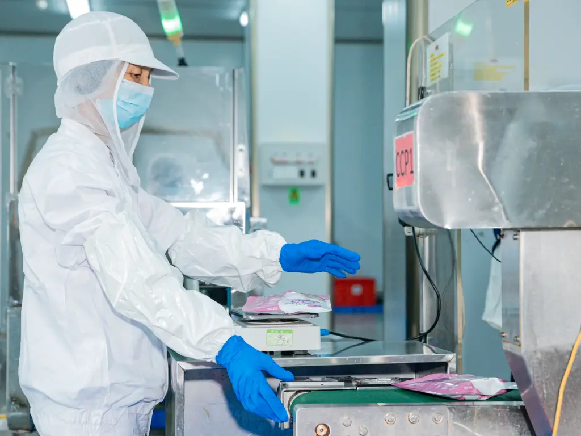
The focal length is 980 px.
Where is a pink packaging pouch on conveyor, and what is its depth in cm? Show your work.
Location: (458, 386)
Endpoints: (393, 384), (516, 388)
Size in pixels = √((516 - 393)² + (388 - 384)²) = 123 px
Real size ≈ 22.0 cm
Depth = focal length × real size / size in pixels = 980 × 22.0 / 123 = 175.3 cm
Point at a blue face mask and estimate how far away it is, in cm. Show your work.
Location: (132, 103)
Endpoints: (122, 129), (139, 83)
Size in pixels = √((139 - 122)² + (129 - 83)²) = 49 px
Real size ≈ 10.8 cm
Depth = focal length × real size / size in pixels = 980 × 10.8 / 49 = 216.0 cm
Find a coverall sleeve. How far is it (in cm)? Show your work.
Location: (130, 262)
Endpoints: (45, 170), (215, 355)
Size in pixels = √((215 - 45)² + (355 - 170)²) = 251 px
Real size ≈ 48.4 cm
Depth = focal length × real size / size in pixels = 980 × 48.4 / 251 = 189.0 cm
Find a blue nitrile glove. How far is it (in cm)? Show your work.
Location: (253, 378)
Endpoints: (227, 339), (283, 422)
Size in pixels = √((283 - 227)² + (422 - 339)²) = 100 px
Real size ≈ 18.5 cm
Depth = focal length × real size / size in pixels = 980 × 18.5 / 100 = 181.3 cm
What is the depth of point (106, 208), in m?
1.908
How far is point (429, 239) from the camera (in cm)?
306.9
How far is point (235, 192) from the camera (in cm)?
318.9
